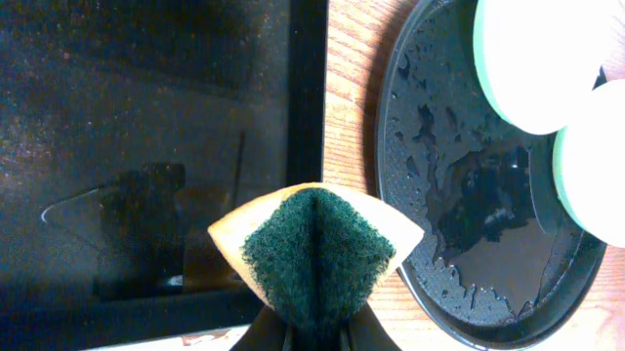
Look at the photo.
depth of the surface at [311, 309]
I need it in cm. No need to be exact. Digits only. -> 7
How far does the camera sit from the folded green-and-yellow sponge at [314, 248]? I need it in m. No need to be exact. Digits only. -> 0.07
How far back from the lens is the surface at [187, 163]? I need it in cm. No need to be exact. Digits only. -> 18
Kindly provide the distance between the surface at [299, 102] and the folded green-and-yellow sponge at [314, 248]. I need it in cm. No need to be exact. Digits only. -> 14
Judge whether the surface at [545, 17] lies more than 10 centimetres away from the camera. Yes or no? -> Yes
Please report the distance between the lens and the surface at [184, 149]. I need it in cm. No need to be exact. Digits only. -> 18
